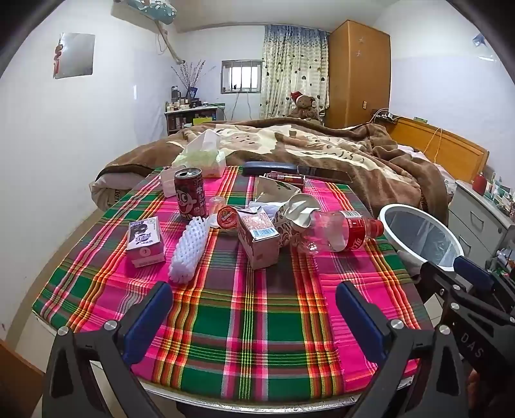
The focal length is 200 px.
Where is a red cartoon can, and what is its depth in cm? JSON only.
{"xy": [188, 180], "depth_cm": 29.7}
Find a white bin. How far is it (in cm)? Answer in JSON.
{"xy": [419, 237], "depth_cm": 40.0}
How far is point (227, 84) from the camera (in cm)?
224.4
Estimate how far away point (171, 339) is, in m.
0.17
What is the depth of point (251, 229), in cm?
23.7
